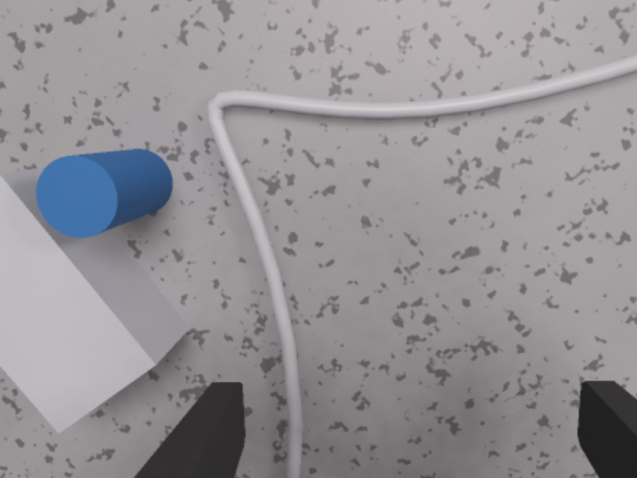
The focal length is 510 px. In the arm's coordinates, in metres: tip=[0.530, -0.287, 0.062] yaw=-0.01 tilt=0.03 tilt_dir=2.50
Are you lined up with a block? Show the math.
Block: at (72, 310)
Spot straight below the gripper: (400, 317)
Offset right in the picture ≈ -0.094 m
Offset up in the picture ≈ 0.012 m
Picture right, in the arm's axes = (cos(yaw), sin(yaw)) = (cos(-0.01), sin(-0.01)) = (1.000, -0.010)
Picture up, in the arm's axes = (-sin(yaw), cos(yaw)) = (0.010, 1.000)
Move = offset right × picture right + offset up × picture up = -0.094 × (1.000, -0.010) + 0.012 × (0.010, 1.000) = (-0.094, 0.013) m
Target = tip + move = (0.530, -0.287) + (-0.094, 0.013) = (0.436, -0.274) m
Length of the move = √((-0.094)² + 0.013²) = 0.095 m
Lined up (within 0.02 m)? 0.095 ≥ 0.02, so no
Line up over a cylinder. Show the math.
Cylinder: at (102, 191)
Spot straight below the gripper: (400, 317)
Offset right in the picture ≈ -0.077 m
Offset up in the picture ≈ 0.047 m
Picture right, in the arm's axes = (cos(yaw), sin(yaw)) = (cos(-0.01), sin(-0.01)) = (1.000, -0.010)
Picture up, in the arm's axes = (-sin(yaw), cos(yaw)) = (0.010, 1.000)
Move = offset right × picture right + offset up × picture up = -0.077 × (1.000, -0.010) + 0.047 × (0.010, 1.000) = (-0.077, 0.048) m
Target = tip + move = (0.530, -0.287) + (-0.077, 0.048) = (0.453, -0.239) m
Length of the move = √((-0.077)² + 0.048²) = 0.091 m
Lined up before moving (within 0.02 m)? 0.091 ≥ 0.02, so no
